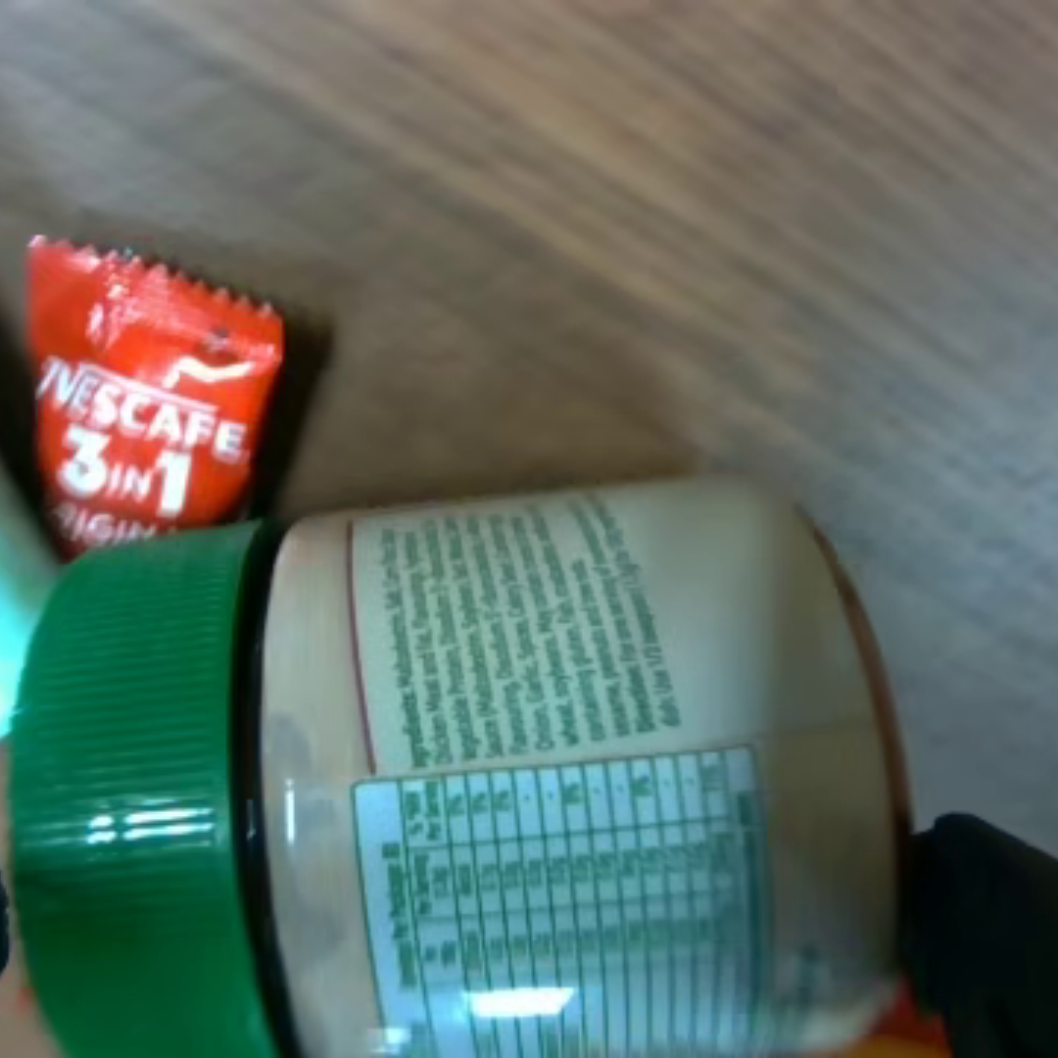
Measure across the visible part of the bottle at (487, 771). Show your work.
Real size ≈ 8.3 cm
Endpoints: (12, 783), (896, 761)
Size in pixels = √((896 − 12)² + (783 − 761)²) = 884 px
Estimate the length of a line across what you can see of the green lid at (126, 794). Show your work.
Real size ≈ 2.1 cm
Endpoints: (10, 798), (230, 791)
Size in pixels = √((230 − 10)² + (798 − 791)²) = 220 px
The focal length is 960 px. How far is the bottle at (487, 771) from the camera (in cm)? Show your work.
Depth = focal length × real size / size in pixels = 960 × 8.3 / 884 = 9.0 cm
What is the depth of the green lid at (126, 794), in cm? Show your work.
Depth = focal length × real size / size in pixels = 960 × 2.1 / 220 = 9.2 cm
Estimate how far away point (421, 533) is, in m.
0.10
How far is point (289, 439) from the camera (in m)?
0.14
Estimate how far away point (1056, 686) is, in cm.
15.0
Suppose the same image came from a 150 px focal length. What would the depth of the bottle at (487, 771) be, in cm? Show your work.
Depth = focal length × real size / size in pixels = 150 × 8.3 / 884 = 1.4 cm
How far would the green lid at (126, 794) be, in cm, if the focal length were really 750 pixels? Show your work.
Depth = focal length × real size / size in pixels = 750 × 2.1 / 220 = 7.2 cm
